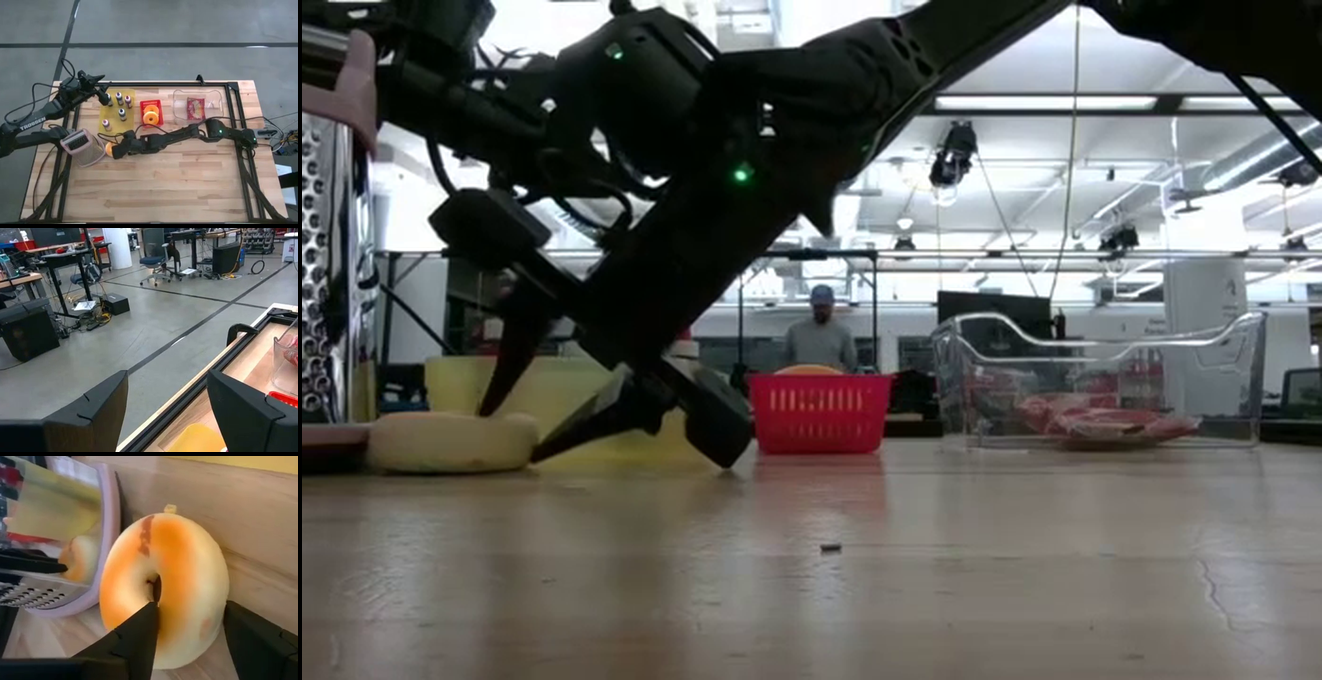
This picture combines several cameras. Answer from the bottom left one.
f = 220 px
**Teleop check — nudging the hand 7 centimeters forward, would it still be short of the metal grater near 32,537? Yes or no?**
no

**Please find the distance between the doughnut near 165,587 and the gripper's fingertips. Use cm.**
Around 2.0 centimeters, I'd say.

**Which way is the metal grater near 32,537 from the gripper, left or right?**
For the metal grater near 32,537, it's left.

